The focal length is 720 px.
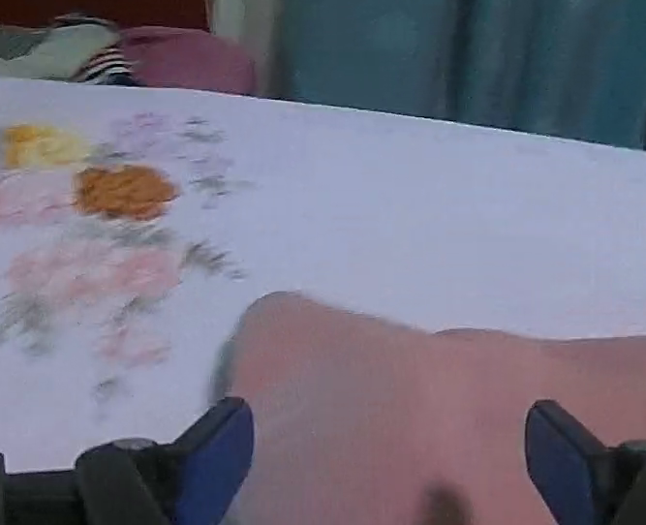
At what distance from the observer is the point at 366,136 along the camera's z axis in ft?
1.721

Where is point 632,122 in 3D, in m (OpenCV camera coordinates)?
(0.588, -0.267, 1.269)

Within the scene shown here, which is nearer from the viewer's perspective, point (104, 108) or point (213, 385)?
point (213, 385)

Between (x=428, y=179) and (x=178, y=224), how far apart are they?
0.562ft

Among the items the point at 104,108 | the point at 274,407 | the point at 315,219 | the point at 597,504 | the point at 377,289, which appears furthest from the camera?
the point at 104,108

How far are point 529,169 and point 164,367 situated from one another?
31.4 cm

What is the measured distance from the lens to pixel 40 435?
10.59 inches

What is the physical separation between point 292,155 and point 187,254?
133 mm

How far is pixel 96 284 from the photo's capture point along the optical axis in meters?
0.352

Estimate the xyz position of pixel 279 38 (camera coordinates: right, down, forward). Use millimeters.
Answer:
(-89, -430, 1346)

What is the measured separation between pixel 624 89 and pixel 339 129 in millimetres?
942

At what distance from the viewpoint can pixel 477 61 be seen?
1268 mm

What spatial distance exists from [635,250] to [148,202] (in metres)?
0.303

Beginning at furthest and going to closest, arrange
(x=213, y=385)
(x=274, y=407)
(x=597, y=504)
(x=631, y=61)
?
(x=631, y=61) > (x=213, y=385) > (x=274, y=407) > (x=597, y=504)

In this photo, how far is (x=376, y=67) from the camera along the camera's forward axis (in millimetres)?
1291

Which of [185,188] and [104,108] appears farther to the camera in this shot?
[104,108]

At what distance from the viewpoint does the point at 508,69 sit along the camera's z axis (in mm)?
1280

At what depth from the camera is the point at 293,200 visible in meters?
0.438

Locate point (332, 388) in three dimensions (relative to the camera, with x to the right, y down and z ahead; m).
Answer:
(0.003, 0.044, 0.252)

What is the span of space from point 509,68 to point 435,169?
34.78 inches

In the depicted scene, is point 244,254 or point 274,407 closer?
point 274,407

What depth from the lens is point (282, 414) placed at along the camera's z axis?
24.5 cm

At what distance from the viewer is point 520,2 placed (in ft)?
3.957
